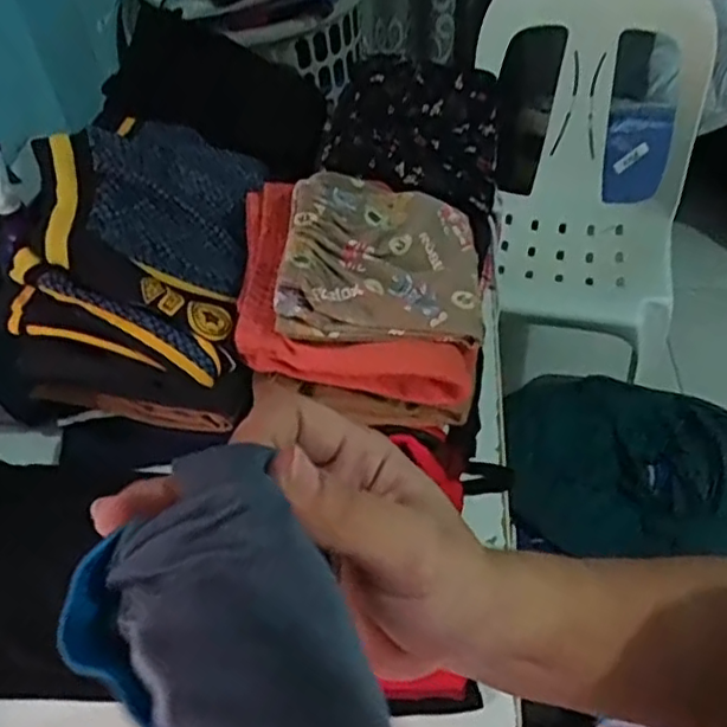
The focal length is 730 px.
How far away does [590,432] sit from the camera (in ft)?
3.023

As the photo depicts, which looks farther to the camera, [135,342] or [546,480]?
[546,480]

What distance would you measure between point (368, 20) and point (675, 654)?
1.585 metres

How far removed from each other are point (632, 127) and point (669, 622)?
1.358m

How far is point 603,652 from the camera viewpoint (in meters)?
0.264

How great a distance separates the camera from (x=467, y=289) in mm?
625

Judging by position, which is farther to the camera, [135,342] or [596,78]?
[596,78]

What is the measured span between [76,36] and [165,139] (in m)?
0.519

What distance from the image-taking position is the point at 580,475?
90.3 cm

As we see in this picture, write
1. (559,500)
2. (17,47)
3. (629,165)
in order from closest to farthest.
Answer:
1. (559,500)
2. (17,47)
3. (629,165)

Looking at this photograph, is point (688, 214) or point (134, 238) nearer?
point (134, 238)

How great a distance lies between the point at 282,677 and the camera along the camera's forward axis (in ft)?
0.500

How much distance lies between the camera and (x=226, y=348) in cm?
62.3

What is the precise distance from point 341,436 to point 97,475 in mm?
561

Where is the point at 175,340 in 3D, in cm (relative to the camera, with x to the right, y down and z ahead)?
(-15.7, -1.9, 60.9)

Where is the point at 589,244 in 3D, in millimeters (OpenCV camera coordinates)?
(402, -212, 1300)

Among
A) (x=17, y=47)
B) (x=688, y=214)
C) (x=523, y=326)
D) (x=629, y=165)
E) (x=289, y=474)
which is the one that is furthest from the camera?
(x=688, y=214)

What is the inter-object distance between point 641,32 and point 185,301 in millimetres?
999

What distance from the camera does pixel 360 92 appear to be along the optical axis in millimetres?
755

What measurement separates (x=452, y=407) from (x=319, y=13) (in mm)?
695

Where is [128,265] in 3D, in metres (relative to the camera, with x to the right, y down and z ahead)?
(-0.198, -0.082, 0.614)

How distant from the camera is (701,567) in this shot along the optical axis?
12.34 inches

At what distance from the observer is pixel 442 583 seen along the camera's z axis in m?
0.201
